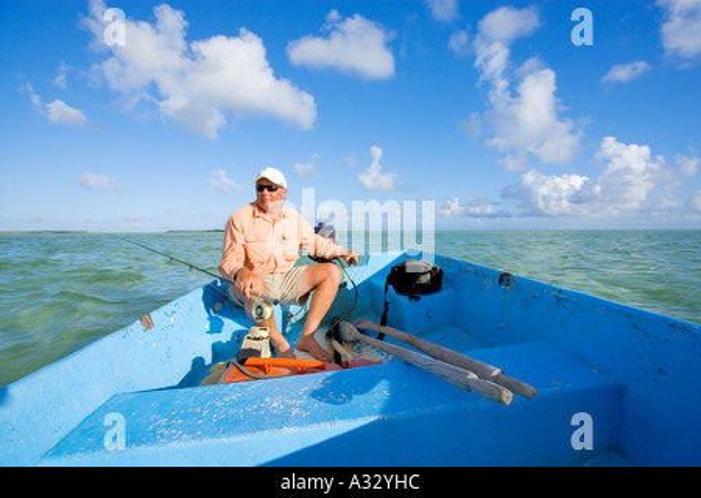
<question>If I drew a straight line from the salmon long-sleeve shirt @ <270, 241> to the man sitting in boat @ <274, 262>, how long would it be? Tell me briefly.</question>
<answer>It's about 0.4 ft.</answer>
<question>If I drew a straight line from the spot at <368, 302> to the spot at <35, 405>, how long would it be? Tell me briefly.</question>
<answer>It's about 7.3 ft.</answer>
<question>If I drew a straight line from the spot at <253, 241> to the spot at <304, 290>, how long would it be? Tell me briefly.</question>
<answer>It's about 1.4 ft.</answer>
<question>I wonder if the spot at <368, 302> is further away from the camera than the man sitting in boat. Reply YES or NO.</question>
<answer>YES</answer>
